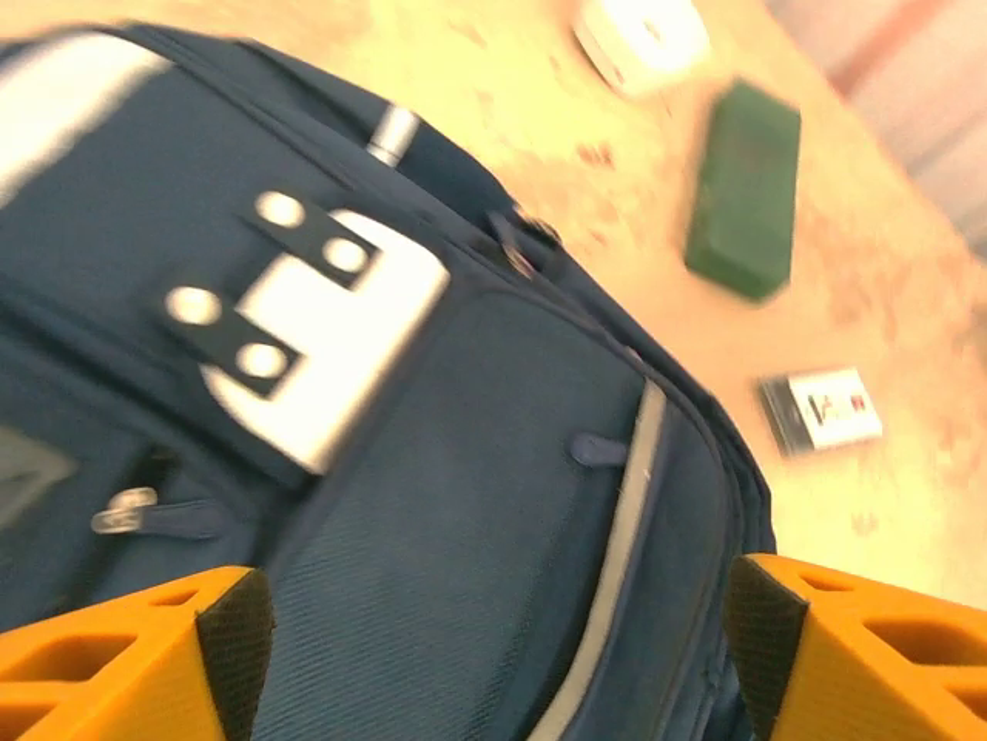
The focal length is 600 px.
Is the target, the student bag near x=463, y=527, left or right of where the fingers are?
left

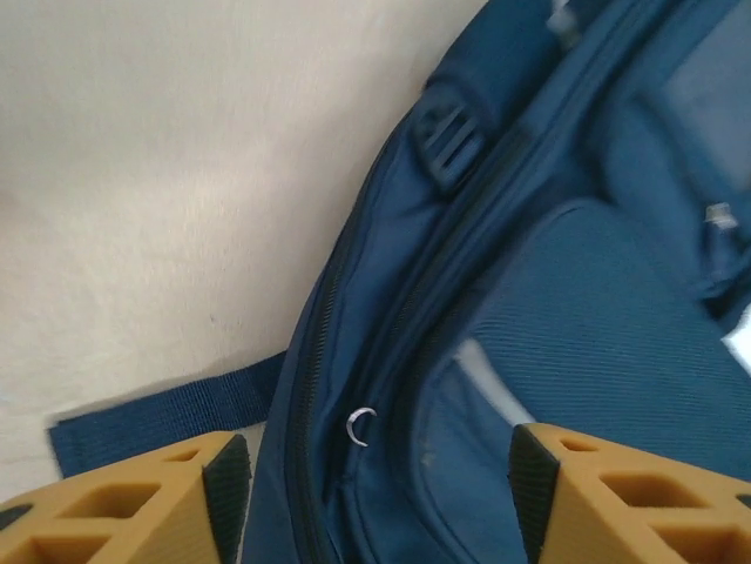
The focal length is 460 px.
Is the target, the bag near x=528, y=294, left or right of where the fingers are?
right

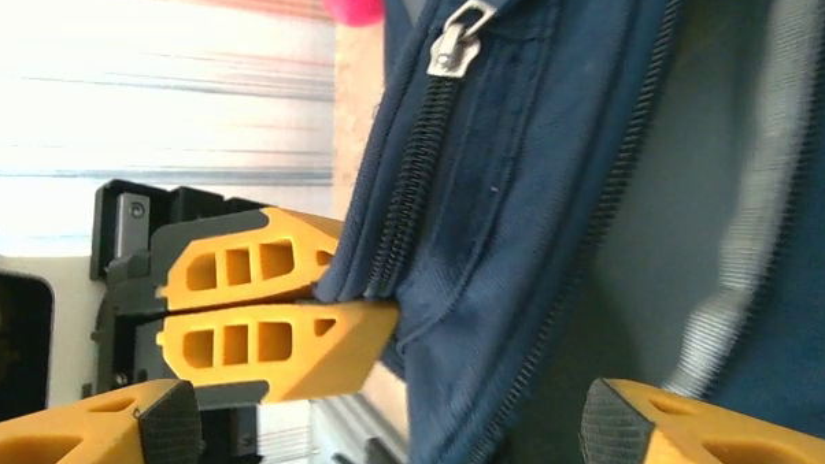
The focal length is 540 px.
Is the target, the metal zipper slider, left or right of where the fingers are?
right

